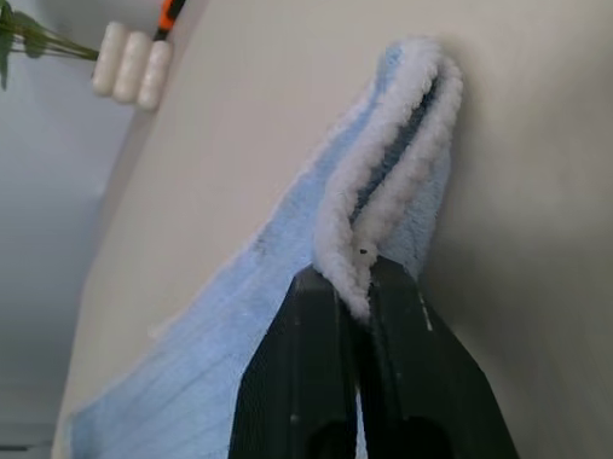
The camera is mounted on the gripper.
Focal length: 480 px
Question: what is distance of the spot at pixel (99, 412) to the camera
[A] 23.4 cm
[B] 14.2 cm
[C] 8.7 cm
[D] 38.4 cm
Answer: D

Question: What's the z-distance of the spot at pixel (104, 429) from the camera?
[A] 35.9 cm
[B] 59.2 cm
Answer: A

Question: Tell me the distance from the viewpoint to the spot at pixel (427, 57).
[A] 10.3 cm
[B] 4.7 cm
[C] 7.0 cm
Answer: A

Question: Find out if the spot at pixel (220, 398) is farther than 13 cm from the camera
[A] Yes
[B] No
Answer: A

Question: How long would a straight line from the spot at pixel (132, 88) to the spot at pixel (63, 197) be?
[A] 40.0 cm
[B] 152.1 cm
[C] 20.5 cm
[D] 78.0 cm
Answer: A

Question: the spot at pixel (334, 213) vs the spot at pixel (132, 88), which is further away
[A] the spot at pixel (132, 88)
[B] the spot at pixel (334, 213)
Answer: A

